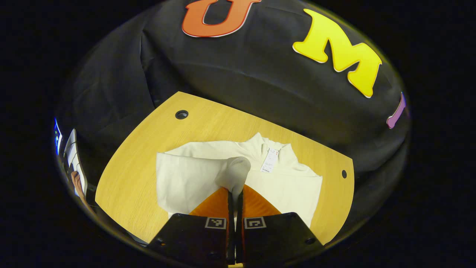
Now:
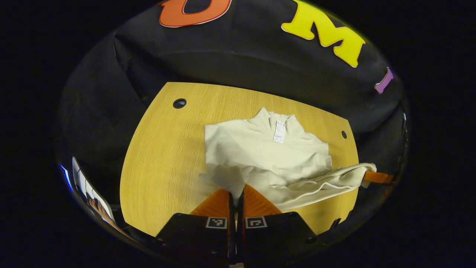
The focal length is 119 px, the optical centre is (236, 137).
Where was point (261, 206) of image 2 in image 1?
on the gripper
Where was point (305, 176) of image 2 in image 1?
hidden
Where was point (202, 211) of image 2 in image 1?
on the gripper
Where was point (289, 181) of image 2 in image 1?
hidden
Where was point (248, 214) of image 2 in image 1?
on the gripper
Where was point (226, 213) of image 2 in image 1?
on the gripper
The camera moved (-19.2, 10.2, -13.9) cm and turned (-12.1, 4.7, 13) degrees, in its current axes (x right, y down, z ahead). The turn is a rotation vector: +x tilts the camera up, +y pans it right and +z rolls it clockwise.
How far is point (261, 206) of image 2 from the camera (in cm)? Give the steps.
In image 1: it moves with the camera, so can't triangulate
Estimated depth ≈ 9.0 cm
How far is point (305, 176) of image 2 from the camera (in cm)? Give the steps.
In image 1: hidden, so can't triangulate
Estimated depth ≈ 33.7 cm
